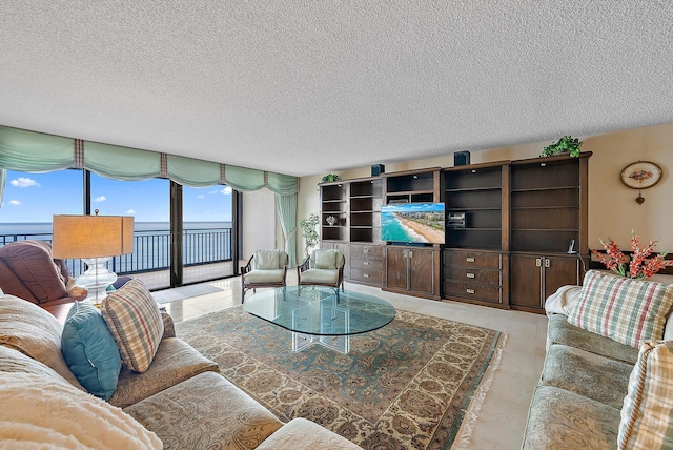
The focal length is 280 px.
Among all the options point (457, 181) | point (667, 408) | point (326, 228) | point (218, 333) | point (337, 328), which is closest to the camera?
point (667, 408)

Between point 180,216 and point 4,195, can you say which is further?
point 180,216

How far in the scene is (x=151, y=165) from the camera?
4340 millimetres

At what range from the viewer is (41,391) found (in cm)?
63

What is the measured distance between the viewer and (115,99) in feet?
8.18

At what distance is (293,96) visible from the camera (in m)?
2.45

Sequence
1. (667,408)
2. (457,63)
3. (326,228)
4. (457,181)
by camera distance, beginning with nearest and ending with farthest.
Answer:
(667,408) → (457,63) → (457,181) → (326,228)

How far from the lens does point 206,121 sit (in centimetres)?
304

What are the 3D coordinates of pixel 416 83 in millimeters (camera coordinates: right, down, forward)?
(632, -1110, 2219)

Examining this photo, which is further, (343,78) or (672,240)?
(672,240)

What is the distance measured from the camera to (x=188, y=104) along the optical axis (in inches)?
103

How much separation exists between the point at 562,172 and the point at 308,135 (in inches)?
135

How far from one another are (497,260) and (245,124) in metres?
3.70

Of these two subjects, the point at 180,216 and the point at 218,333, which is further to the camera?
the point at 180,216

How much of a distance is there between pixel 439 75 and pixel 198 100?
2.04 meters

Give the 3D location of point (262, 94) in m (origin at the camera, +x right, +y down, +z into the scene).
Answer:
(-0.63, -1.11, 2.40)

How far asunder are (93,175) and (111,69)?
2.82m

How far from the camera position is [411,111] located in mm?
2787

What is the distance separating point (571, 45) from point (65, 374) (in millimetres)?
3133

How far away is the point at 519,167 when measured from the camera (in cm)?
404

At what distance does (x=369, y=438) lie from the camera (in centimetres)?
158

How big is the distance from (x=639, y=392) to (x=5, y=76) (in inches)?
156

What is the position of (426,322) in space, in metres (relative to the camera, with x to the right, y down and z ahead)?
(1.05, 1.14, 3.31)
